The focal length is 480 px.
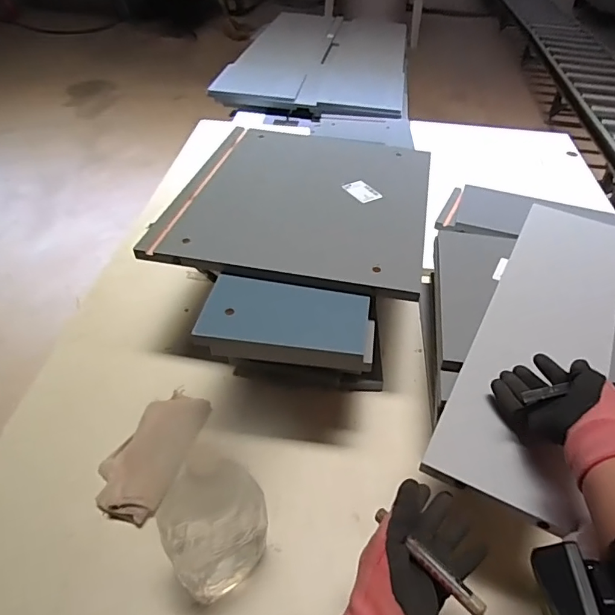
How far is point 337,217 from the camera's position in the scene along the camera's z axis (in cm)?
72.7

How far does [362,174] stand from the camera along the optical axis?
80.3 cm

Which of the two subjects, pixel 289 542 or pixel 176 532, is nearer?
pixel 176 532

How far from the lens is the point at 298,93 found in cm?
235.7

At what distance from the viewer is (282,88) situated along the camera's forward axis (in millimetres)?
2397

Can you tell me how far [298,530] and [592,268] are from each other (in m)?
0.564

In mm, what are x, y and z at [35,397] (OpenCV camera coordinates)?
(-361, 120, 670)

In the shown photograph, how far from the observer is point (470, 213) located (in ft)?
3.197

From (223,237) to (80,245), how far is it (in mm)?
1804

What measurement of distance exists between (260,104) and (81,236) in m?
1.042

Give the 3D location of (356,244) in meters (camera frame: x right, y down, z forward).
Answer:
(0.071, -0.091, 0.682)

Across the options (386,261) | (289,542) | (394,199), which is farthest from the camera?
(394,199)

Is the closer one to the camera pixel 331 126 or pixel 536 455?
pixel 536 455

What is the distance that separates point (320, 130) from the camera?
1.246 meters

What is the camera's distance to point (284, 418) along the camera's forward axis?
0.670 m

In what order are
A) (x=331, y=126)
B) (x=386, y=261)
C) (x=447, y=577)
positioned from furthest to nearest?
(x=331, y=126) > (x=386, y=261) > (x=447, y=577)

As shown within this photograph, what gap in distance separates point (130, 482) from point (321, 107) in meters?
2.027

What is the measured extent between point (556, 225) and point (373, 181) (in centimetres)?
31.2

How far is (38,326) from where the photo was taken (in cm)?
181.9

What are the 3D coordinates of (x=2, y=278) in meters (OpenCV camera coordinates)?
(-1.181, -0.112, 1.978)

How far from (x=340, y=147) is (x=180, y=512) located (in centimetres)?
68.1

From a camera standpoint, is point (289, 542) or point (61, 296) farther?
point (61, 296)

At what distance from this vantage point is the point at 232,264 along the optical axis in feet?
2.108
